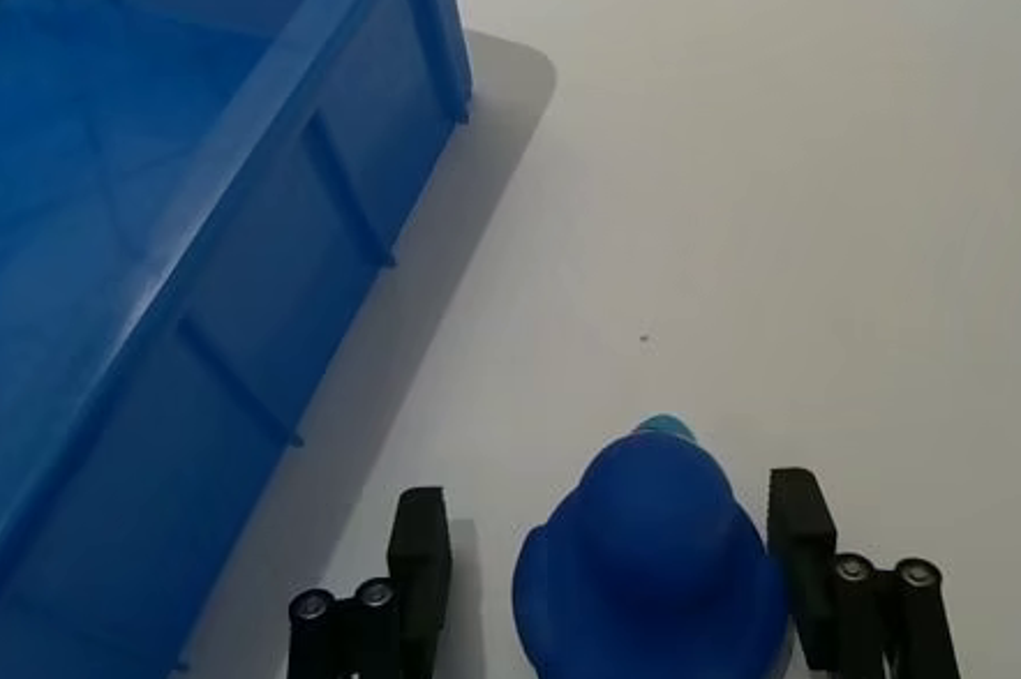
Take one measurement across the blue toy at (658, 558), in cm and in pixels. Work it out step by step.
Actual size ≈ 4.6 cm
Endpoints: (518, 558), (774, 558)
Size in pixels = 774 − 518 = 256 px
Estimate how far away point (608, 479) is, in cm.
14.3
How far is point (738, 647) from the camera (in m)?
0.149
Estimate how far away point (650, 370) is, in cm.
20.1
